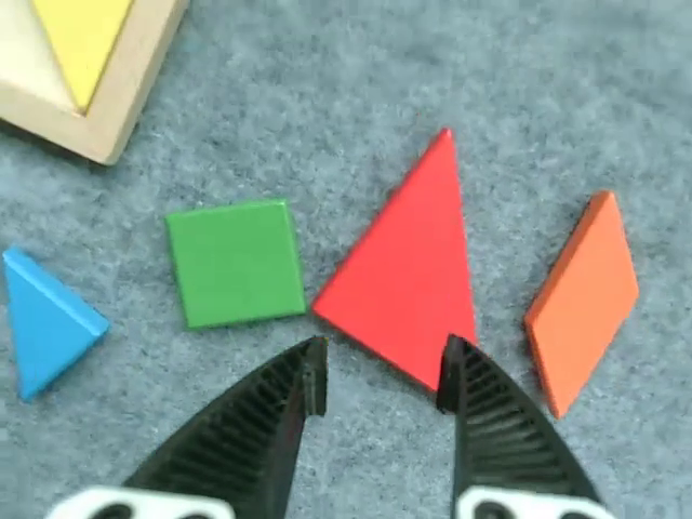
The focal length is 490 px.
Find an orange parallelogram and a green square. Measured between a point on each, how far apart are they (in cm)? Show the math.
Orange parallelogram: pixel (584, 297), depth ≈ 15.6 cm
Green square: pixel (236, 263), depth ≈ 14.5 cm
Difference in the image plane ≈ 10.9 cm
Depth difference = 15.6 - 14.5 = 1.1 cm
Straight-line distance = √(difference in the image plane² + depth difference²) = √(10.9² + 1.1²) = 11.0 cm
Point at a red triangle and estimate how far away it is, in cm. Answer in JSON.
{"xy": [411, 261], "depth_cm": 15.2}
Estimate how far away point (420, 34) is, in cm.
14.5
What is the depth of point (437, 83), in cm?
14.8
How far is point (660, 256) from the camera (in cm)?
16.5
